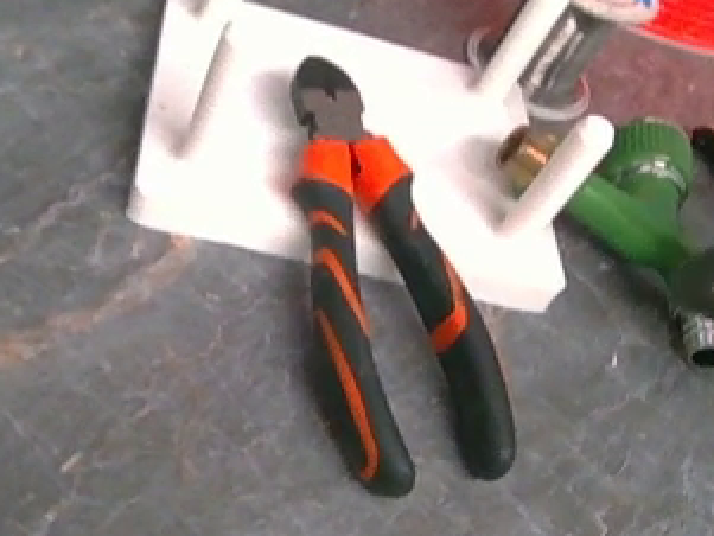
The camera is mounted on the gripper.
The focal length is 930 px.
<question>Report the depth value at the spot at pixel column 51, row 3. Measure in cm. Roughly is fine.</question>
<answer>37</answer>
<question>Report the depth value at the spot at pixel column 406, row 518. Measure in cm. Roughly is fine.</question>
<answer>28</answer>
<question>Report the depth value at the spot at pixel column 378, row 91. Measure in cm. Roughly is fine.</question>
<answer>38</answer>
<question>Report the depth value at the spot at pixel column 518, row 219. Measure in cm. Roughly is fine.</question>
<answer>34</answer>
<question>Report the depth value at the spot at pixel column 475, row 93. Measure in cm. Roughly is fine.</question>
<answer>41</answer>
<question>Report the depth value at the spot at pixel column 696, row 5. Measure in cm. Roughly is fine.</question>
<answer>52</answer>
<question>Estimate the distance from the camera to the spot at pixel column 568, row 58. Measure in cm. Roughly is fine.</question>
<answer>43</answer>
